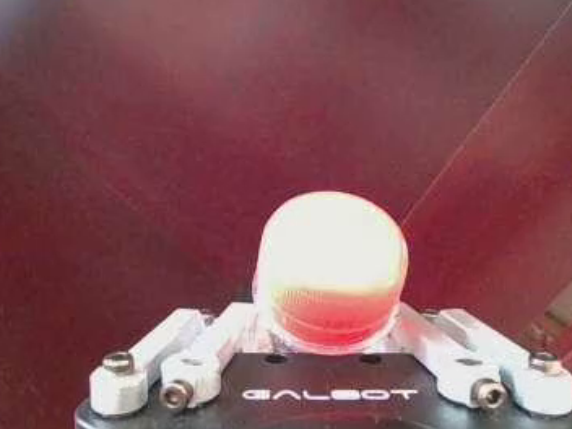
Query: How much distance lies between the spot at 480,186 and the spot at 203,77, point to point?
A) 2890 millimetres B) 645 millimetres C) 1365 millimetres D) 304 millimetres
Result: D)
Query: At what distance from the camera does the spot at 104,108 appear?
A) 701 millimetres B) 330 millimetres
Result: A)
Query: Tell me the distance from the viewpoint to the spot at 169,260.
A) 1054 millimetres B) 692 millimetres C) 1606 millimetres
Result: B)
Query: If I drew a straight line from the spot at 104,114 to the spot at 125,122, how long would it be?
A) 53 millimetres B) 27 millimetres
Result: B)
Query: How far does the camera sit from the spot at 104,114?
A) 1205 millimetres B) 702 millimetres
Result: B)
